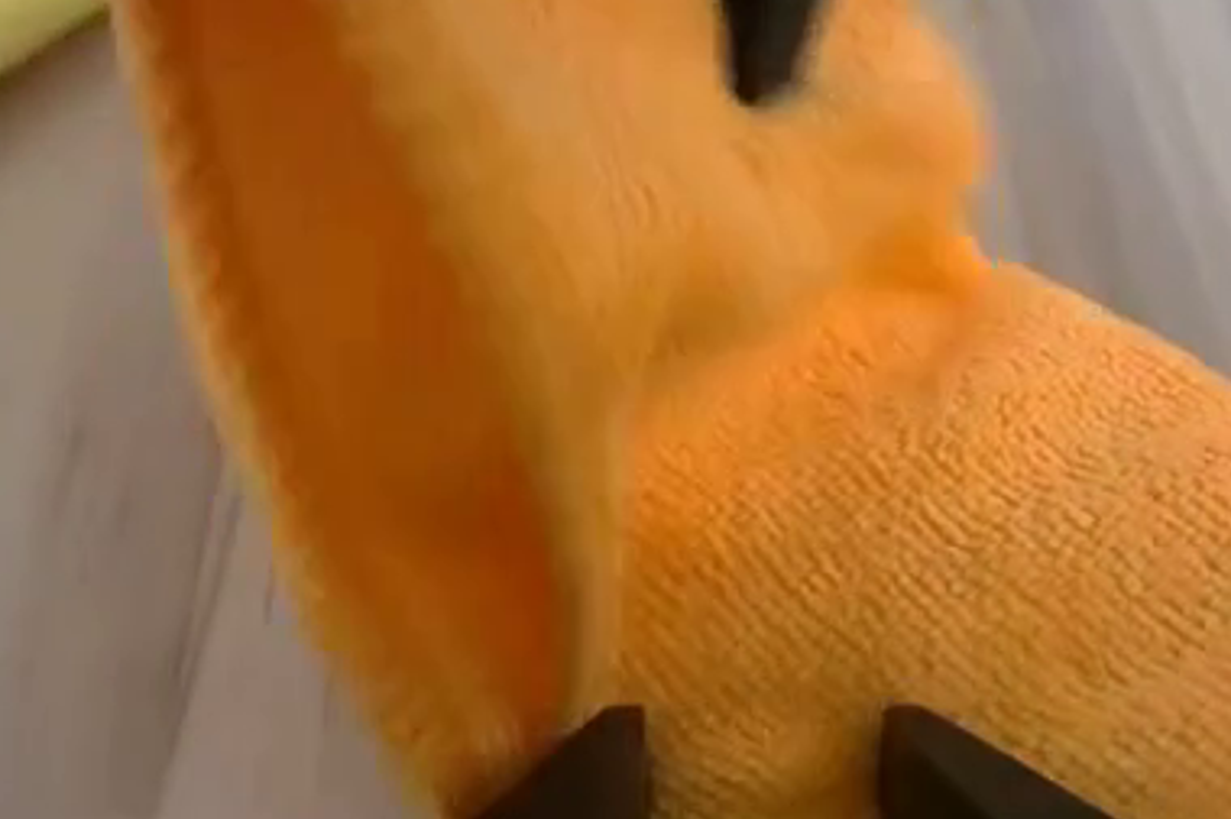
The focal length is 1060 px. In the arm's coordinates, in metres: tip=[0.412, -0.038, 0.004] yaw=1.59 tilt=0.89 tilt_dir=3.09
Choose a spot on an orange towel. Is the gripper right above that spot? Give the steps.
Orange towel: pixel (1044, 532)
Where the gripper would land: (786, 743)
Gap right in the picture ≈ 0.030 m
Gap up in the picture ≈ 0.024 m
Picture right, in the arm's axes = (cos(yaw), sin(yaw)) = (cos(1.59), sin(1.59)) = (-0.019, 1.000)
Picture up, in the arm's axes = (-sin(yaw), cos(yaw)) = (-1.000, -0.019)
Move = gap right * picture right + gap up * picture up = 0.030 * (-0.019, 1.000) + 0.024 * (-1.000, -0.019) = (-0.025, 0.030) m
Goal = tip + move = (0.412, -0.038) + (-0.025, 0.030) = (0.387, -0.008) m
Length of the move = sqrt((-0.025)^2 + 0.030^2) = 0.039 m
Lined up (within 0.02 m)? 0.039 >= 0.02, so no
